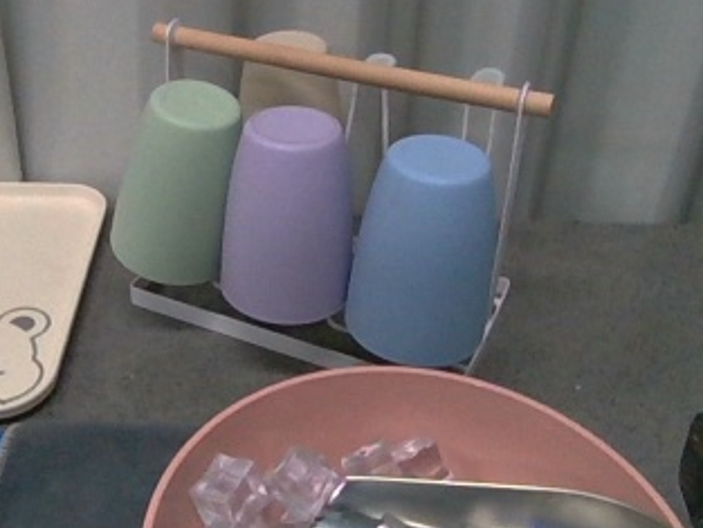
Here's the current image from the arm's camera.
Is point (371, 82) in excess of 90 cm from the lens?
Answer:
No
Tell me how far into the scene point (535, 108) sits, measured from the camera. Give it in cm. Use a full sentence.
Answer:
The camera sees point (535, 108) at a depth of 48.9 cm.
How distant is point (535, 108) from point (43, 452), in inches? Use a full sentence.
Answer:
As the crow flies, point (43, 452) to point (535, 108) is 12.5 in.
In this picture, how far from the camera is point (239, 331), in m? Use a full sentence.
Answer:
The distance from the camera to point (239, 331) is 0.575 m.
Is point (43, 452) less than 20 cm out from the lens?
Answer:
No
